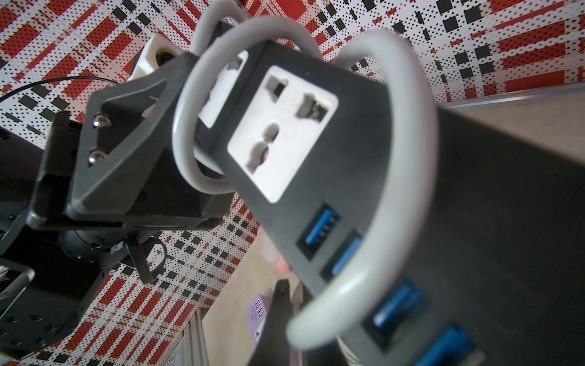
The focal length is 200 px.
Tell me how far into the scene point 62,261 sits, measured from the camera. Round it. 17 centimetres
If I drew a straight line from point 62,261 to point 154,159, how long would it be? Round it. 16 centimetres
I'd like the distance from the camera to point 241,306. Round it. 52 centimetres
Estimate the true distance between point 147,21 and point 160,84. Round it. 59 centimetres
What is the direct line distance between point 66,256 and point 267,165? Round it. 22 centimetres
